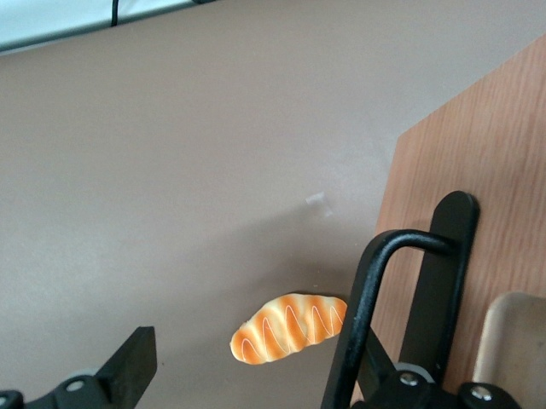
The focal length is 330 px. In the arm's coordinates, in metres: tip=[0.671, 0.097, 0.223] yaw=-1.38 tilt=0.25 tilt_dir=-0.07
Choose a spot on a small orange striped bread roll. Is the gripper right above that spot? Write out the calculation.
Small orange striped bread roll: at (294, 321)
Going straight down, the gripper lands at: (252, 268)
Gap right in the image ~ 0.045 m
Gap up in the image ~ -0.053 m
Image right, in the arm's axes = (cos(yaw), sin(yaw)) = (cos(-1.38), sin(-1.38)) = (0.190, -0.982)
Image up, in the arm's axes = (-sin(yaw), cos(yaw)) = (0.982, 0.190)
Move = gap right * image right + gap up * image up = 0.045 * (0.190, -0.982) + (-0.053) * (0.982, 0.190) = (-0.043, -0.054) m
New position = tip + move = (0.671, 0.097) + (-0.043, -0.054) = (0.628, 0.043) m
Length of the move = sqrt((-0.043)**2 + (-0.054)**2) = 0.069 m
Lined up (within 0.02 m)? 0.069 >= 0.02, so no
